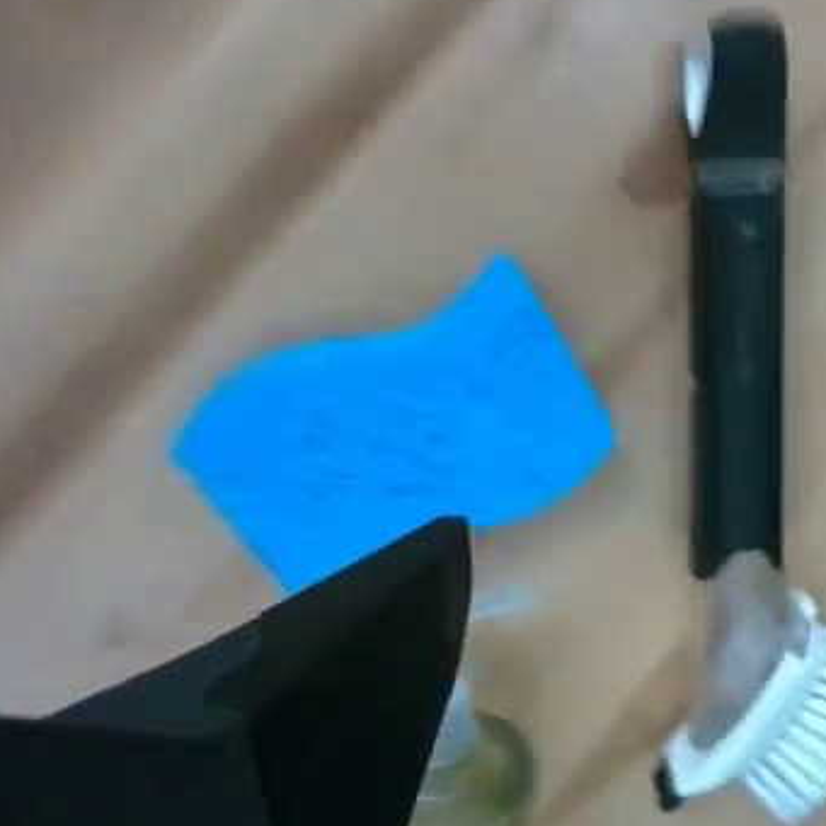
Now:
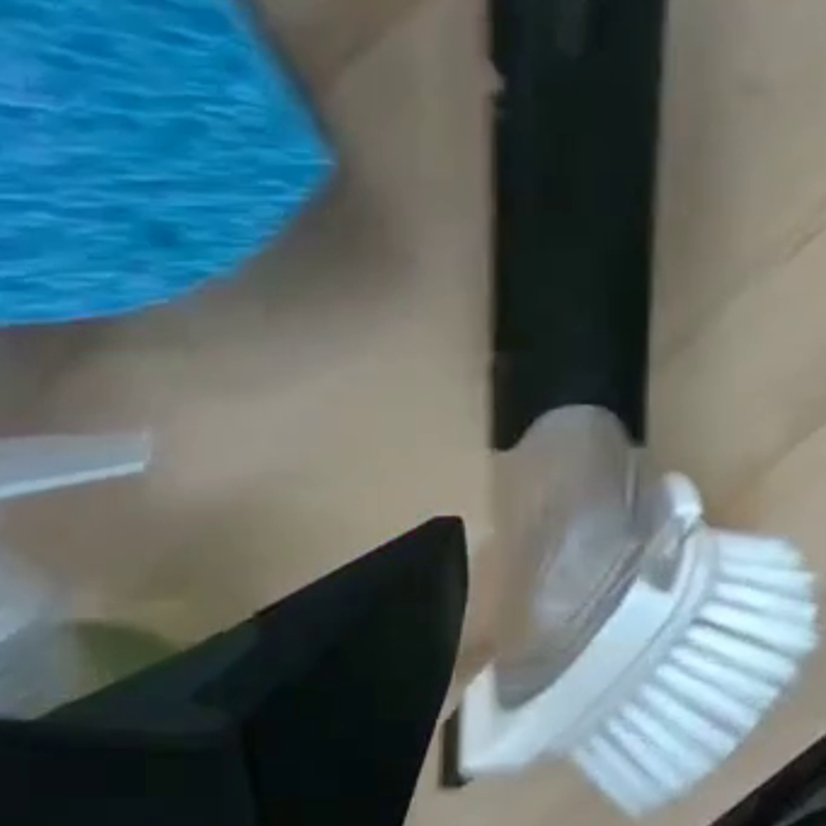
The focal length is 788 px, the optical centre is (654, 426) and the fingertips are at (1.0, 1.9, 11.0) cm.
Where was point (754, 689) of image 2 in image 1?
out of view
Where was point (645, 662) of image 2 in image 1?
[789, 710]
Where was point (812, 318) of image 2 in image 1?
out of view
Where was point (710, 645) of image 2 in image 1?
out of view
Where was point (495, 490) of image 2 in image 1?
[689, 608]
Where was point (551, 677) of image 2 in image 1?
[730, 726]
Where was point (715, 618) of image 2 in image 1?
out of view
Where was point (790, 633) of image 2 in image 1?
out of view
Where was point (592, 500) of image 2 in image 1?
[751, 607]
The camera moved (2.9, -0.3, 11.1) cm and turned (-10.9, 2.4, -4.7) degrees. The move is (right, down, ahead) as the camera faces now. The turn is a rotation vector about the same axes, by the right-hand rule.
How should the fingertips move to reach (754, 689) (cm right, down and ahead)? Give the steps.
Match in image 1: out of view, so can't triangulate
Depth ≈ 16.2 cm
Right of the camera = (x − centre x) × depth ÷ focal length = (754 − 654) × 16.2 ÷ 788 = 2.1 cm
Down from the camera = (y − centre y) × depth ÷ focal length = (689 − 426) × 16.2 ÷ 788 = 5.4 cm
From the fingertips = (right, down, depth) − fingertips = (2.1, 5.4, 16.2) − (1.0, 1.9, 11.0) = (1.1, 3.5, 5.2) cm
Would the fingertips close on that exact spot? no
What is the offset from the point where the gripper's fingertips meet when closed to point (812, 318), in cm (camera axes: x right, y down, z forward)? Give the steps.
Match in image 1: out of view, so can't triangulate
Depth ≈ 16.9 cm
Right of the camera = (x − centre x) × depth ÷ focal length = (812 − 654) × 16.9 ÷ 788 = 3.4 cm
Down from the camera = (y − centre y) × depth ÷ focal length = (318 − 426) × 16.9 ÷ 788 = -2.3 cm
From the fingertips = (right, down, depth) − fingertips = (3.4, -2.3, 16.9) − (1.0, 1.9, 11.0) = (2.4, -4.2, 5.9) cm
Would the fingertips close on that exact spot? no
